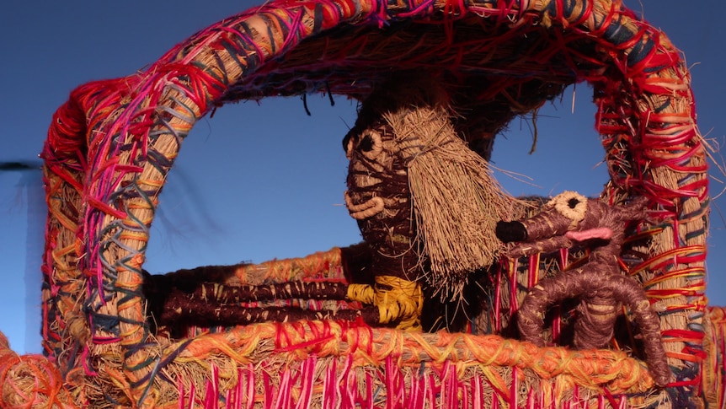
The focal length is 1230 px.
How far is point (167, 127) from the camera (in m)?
1.487
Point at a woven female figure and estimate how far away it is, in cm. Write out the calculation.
Pixel: (392, 214)
Edges: (160, 320), (476, 153)
Size in pixels = sqrt((476 - 160)^2 + (320 - 153)^2) = 357 px
Real size: about 52.5 cm
Depth = focal length * real size / size in pixels = 1230 * 52.5 / 357 = 180.9 cm
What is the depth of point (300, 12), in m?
1.531
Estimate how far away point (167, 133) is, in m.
1.486
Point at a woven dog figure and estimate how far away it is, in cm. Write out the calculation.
Pixel: (587, 277)
Edges: (545, 205), (661, 385)
Size in pixels = sqrt((661 - 545)^2 + (385 - 205)^2) = 214 px
Real size: about 29.7 cm
Depth = focal length * real size / size in pixels = 1230 * 29.7 / 214 = 170.7 cm
